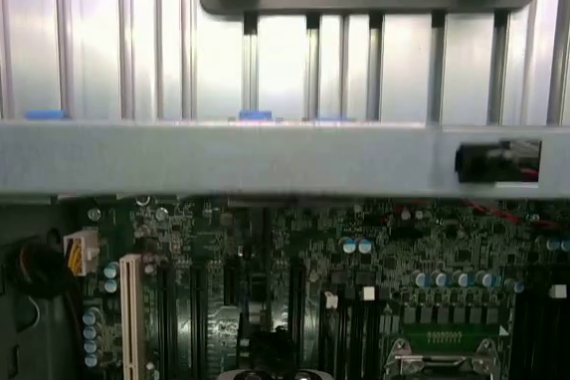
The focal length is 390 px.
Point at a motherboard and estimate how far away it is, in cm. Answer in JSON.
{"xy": [396, 290], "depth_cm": 24.4}
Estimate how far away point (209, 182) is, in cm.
8.9
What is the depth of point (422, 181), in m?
0.089
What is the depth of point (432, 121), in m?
0.251
